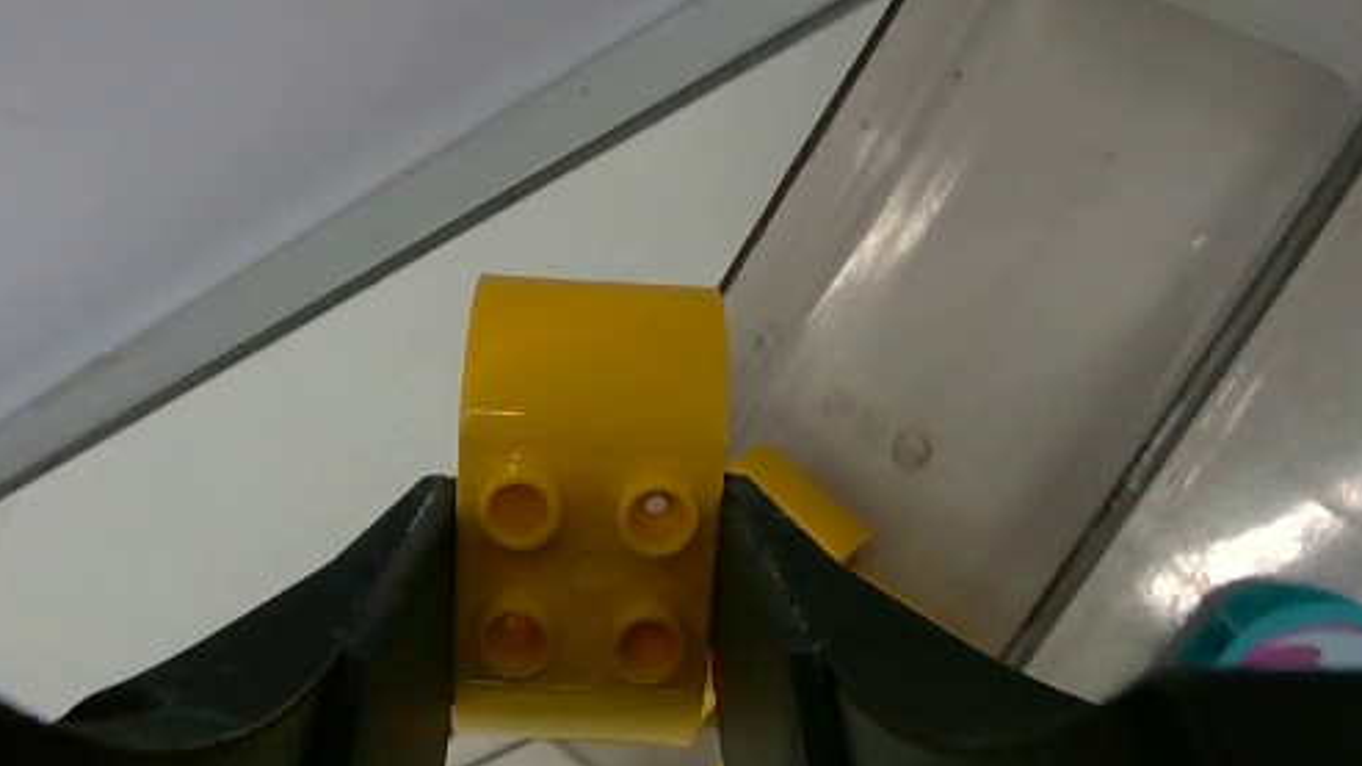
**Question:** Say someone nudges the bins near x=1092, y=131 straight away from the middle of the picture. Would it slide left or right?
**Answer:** right

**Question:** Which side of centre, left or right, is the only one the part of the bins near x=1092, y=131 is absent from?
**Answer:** left

